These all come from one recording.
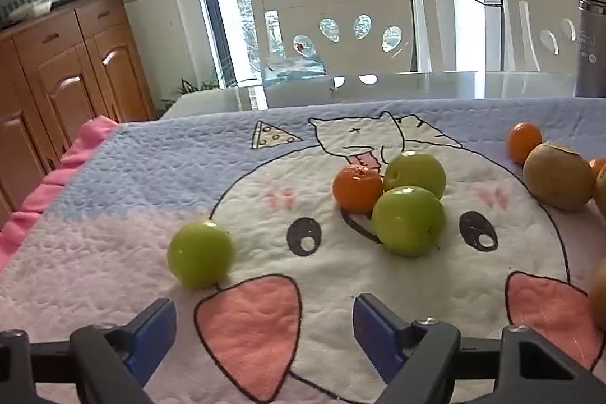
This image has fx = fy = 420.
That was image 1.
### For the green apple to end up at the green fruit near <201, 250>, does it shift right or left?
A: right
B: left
B: left

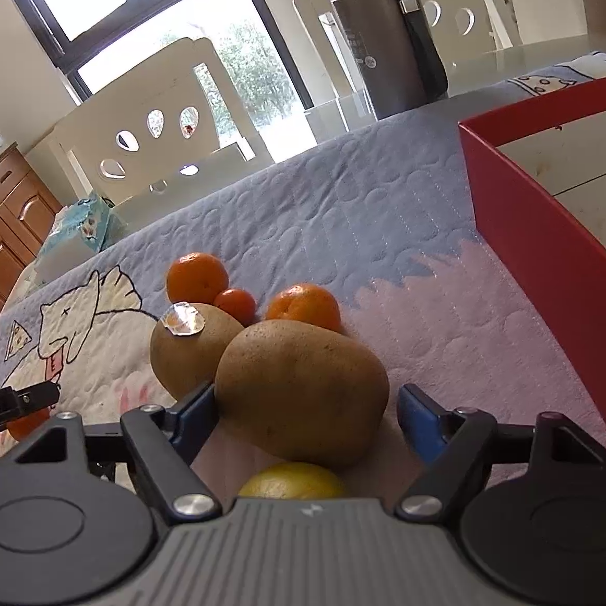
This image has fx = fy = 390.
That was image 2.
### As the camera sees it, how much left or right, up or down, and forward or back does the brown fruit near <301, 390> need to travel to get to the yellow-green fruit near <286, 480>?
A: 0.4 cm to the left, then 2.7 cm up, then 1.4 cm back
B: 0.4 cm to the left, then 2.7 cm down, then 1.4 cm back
B: 0.4 cm to the left, then 2.7 cm down, then 1.4 cm back

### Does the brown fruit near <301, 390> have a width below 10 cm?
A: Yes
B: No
A: Yes

